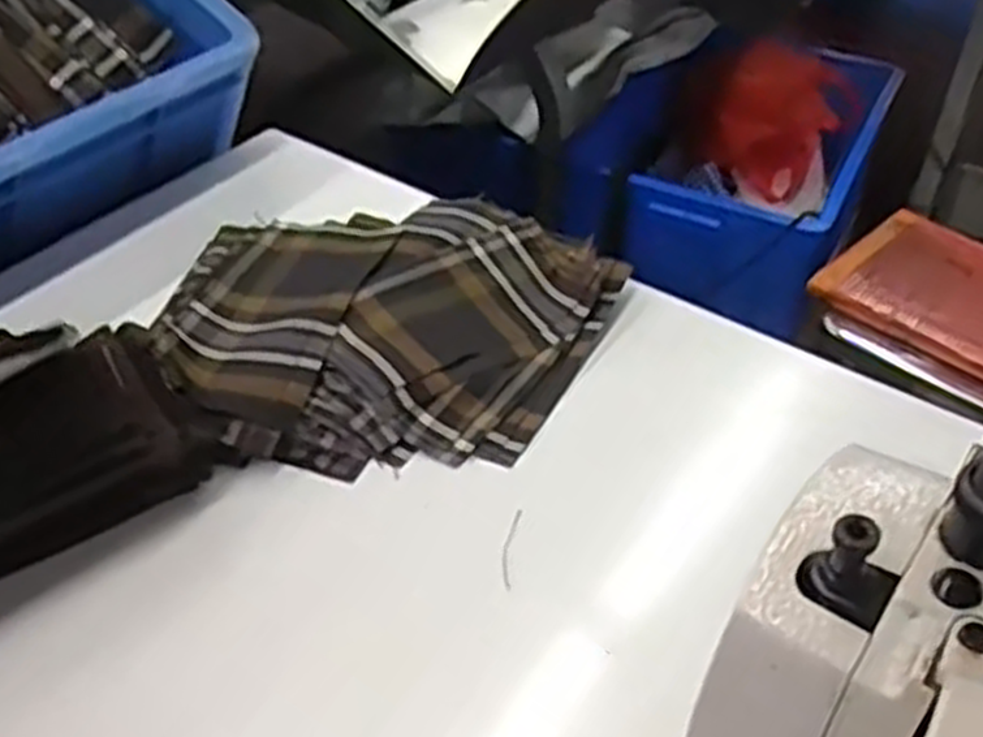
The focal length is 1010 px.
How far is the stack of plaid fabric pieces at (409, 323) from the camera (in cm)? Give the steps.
Edges: (128, 332), (623, 286)
Actual size ≈ 29.9 cm
Size in the image = √((623 − 128)² + (332 − 286)²) = 497 px
Distance = focal length × actual size ÷ size in the image = 1010 × 29.9 ÷ 497 = 60.8 cm
